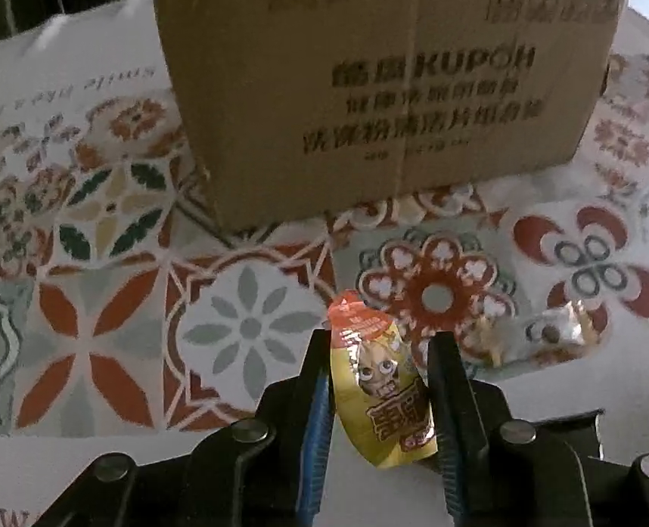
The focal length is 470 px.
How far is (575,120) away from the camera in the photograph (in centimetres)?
23.8

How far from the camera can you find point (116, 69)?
0.401m

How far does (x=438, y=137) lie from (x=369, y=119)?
42 mm

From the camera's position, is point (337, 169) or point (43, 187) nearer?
point (337, 169)

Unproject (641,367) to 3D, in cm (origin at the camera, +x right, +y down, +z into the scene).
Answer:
(15.1, 5.5, 18.5)

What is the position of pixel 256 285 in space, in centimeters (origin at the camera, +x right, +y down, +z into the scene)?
(-3.4, 1.1, 23.4)

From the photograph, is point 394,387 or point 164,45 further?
point 164,45

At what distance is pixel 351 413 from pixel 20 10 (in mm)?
1781

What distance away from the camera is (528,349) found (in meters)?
0.192

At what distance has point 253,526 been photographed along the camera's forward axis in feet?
0.217

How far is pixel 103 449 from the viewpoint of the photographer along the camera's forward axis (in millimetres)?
185

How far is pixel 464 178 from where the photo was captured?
26.1 cm

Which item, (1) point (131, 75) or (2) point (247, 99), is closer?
(2) point (247, 99)

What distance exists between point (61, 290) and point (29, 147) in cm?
17.7

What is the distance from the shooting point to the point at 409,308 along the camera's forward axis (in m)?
0.219

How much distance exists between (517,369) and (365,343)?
11.7cm

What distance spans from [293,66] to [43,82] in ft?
1.278

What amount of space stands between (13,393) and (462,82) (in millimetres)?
280

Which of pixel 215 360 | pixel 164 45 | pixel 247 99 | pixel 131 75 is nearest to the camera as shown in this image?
pixel 164 45

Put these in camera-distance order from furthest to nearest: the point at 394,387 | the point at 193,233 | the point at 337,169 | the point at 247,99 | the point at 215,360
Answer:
1. the point at 193,233
2. the point at 337,169
3. the point at 215,360
4. the point at 247,99
5. the point at 394,387

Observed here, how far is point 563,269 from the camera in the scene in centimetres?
22.4

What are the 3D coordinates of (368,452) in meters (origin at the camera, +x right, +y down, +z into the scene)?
(0.010, 0.046, 0.106)

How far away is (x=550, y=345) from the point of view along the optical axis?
0.191 m
